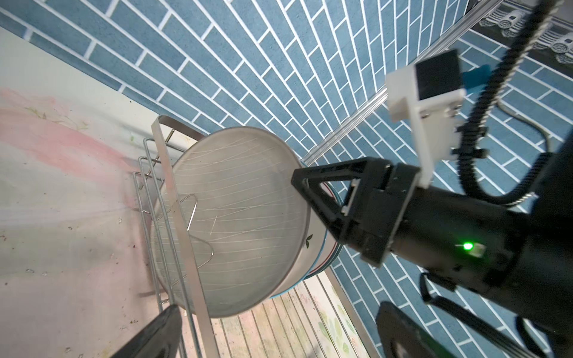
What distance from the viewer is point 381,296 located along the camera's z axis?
2.196 ft

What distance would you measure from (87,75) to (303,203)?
478 millimetres

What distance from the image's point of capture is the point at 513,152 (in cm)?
56.6

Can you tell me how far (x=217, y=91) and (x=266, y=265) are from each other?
457 mm

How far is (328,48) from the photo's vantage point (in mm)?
546

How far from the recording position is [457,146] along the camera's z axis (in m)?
0.146

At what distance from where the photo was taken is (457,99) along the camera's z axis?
5.26 inches

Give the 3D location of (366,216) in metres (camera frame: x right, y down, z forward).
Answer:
(0.061, 0.014, 0.140)

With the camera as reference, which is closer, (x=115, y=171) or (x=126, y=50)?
(x=115, y=171)

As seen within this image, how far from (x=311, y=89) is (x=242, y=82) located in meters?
0.230

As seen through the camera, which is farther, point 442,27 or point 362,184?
point 442,27

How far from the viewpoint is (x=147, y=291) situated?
0.756ft

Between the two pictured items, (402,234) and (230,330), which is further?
(230,330)

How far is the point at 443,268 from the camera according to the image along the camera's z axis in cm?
13.1

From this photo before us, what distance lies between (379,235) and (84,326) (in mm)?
256

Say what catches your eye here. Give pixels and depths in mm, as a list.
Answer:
- grey plate (235, 217): 242 mm

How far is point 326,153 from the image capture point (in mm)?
877

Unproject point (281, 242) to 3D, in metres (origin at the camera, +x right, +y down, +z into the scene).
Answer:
(0.003, 0.046, 0.207)
